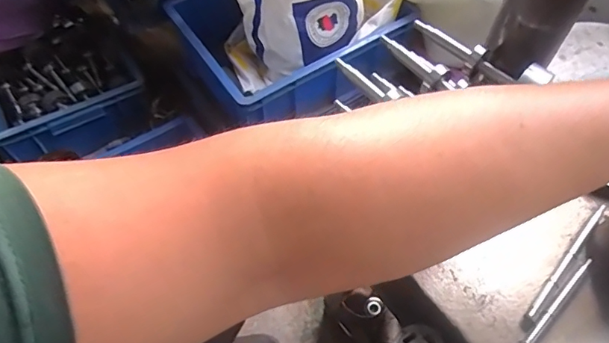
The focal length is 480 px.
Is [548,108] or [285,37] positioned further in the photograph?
[285,37]

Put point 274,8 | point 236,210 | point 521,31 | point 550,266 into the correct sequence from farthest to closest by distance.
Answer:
point 274,8 → point 550,266 → point 521,31 → point 236,210

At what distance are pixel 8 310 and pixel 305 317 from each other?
29.78 inches

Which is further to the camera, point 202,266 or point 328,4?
point 328,4

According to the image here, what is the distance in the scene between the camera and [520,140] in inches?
8.86

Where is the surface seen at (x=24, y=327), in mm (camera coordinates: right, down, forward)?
(-98, 55, 177)

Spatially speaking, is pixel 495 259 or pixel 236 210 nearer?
pixel 236 210

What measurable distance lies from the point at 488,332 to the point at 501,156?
28.9cm

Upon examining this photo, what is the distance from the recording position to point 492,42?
0.44 meters

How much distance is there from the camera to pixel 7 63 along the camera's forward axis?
1063mm

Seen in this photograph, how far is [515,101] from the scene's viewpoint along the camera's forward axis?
23.9 cm

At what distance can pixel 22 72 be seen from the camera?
1.08m

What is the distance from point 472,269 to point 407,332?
0.311 feet

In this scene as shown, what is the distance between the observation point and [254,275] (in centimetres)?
21.5

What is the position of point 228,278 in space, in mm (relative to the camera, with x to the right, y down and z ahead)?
(-32, 46, 210)

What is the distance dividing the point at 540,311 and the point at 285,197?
1.163 ft

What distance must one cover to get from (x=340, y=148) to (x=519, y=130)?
0.09 meters

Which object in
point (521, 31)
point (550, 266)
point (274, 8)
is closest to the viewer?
point (521, 31)

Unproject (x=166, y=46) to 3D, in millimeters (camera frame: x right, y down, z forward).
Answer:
(-271, -246, 983)

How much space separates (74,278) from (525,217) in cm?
22.7

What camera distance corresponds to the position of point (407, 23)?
0.88m

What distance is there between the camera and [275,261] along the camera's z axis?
215mm

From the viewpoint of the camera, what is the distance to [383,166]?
20.4 centimetres
